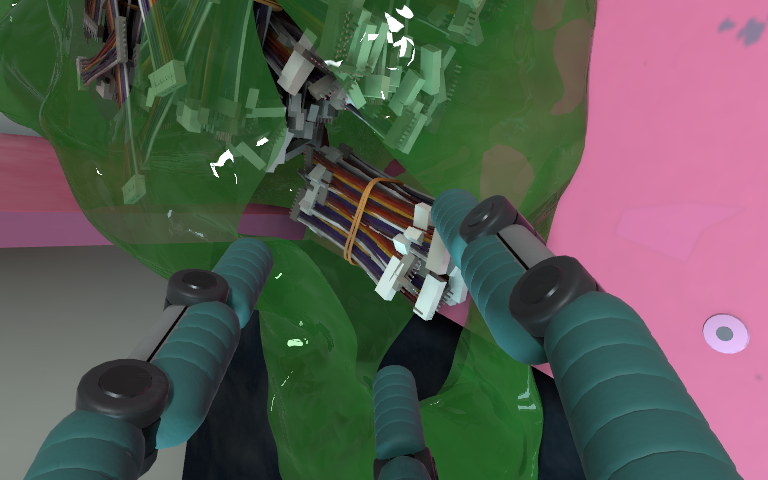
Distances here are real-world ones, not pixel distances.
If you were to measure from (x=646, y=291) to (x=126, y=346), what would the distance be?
1.446 ft

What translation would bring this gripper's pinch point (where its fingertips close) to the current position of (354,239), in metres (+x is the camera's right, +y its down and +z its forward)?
(-0.009, -0.021, 0.079)

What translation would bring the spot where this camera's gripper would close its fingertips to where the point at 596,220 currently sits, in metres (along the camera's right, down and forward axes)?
(0.082, -0.028, 0.020)

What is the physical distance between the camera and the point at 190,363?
0.338ft

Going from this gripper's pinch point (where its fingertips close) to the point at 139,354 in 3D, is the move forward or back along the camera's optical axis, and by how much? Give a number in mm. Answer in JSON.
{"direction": "back", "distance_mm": 61}

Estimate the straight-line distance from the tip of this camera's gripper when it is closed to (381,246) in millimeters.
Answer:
68

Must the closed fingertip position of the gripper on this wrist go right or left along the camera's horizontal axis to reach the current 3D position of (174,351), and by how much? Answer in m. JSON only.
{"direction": "left", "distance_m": 0.038}

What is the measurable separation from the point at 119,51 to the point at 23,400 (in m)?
0.346

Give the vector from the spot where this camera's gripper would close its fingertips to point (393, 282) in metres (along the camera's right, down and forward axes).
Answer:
(0.009, -0.002, 0.057)

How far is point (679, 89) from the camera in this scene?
6.49 inches

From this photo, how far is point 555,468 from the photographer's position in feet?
0.660

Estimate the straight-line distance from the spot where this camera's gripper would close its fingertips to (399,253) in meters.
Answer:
0.061

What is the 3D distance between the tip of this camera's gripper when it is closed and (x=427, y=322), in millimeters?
92

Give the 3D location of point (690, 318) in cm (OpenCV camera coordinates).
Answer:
(9.8, 2.5, 16.4)

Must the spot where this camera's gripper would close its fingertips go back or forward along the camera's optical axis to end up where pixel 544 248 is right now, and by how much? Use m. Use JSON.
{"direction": "back", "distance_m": 0.058}

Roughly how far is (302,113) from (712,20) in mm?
159

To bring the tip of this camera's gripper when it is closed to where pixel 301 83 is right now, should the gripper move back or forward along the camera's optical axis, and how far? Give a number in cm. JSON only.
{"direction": "forward", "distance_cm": 2.2}

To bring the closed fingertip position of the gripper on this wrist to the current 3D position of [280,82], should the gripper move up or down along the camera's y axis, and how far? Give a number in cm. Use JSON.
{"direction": "up", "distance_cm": 7.9}

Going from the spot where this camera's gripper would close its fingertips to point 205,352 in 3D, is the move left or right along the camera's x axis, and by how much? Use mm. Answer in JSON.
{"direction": "left", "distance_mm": 33}

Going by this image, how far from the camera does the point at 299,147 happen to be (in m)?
0.292
